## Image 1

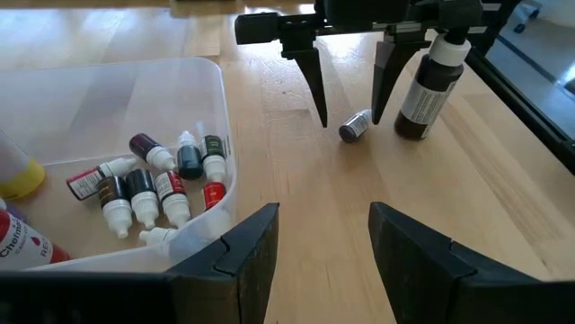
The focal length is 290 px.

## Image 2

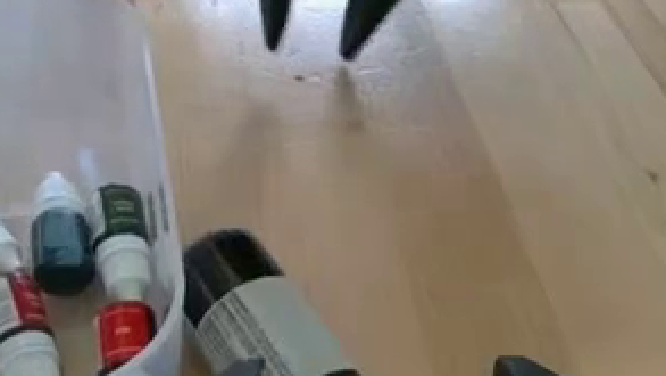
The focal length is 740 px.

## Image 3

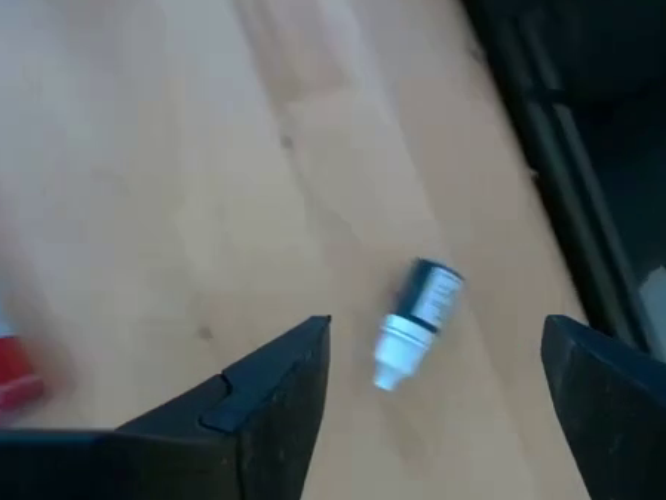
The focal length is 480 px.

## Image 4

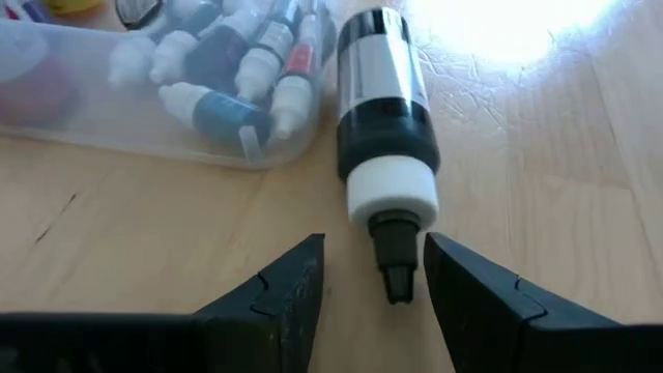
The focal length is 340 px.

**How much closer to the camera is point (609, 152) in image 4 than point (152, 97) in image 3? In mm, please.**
30 mm

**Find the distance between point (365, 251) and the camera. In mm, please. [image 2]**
265 mm

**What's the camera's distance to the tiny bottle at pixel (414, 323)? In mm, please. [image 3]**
165 mm

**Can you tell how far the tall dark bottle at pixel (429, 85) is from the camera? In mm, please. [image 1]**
240 mm

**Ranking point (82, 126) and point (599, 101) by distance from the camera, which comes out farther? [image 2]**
point (599, 101)

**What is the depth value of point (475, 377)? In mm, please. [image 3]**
183 mm

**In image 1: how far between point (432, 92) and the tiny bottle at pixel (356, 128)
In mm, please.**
71 mm

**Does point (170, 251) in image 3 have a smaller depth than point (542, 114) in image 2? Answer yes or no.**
yes

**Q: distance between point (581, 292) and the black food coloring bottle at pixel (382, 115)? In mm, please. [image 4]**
90 mm

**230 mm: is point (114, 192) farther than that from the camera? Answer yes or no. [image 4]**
no

